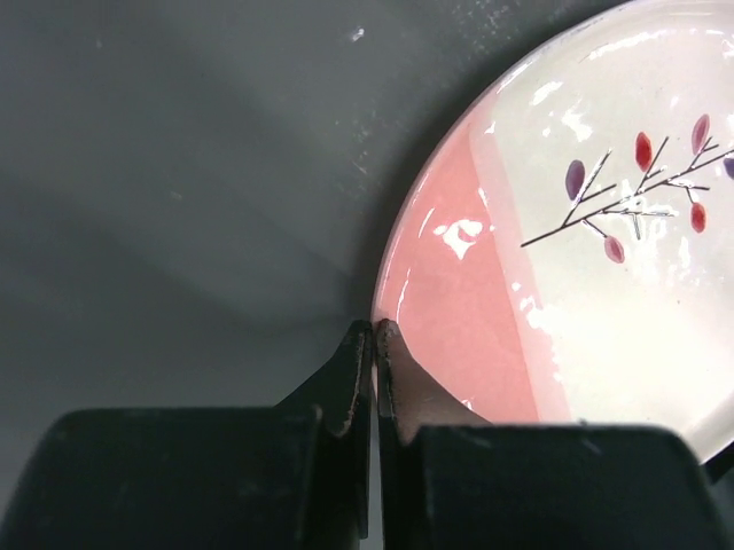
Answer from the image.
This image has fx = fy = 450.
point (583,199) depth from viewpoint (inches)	6
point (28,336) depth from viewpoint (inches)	5
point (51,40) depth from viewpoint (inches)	4
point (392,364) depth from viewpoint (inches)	4
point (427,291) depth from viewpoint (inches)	6
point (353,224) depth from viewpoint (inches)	6
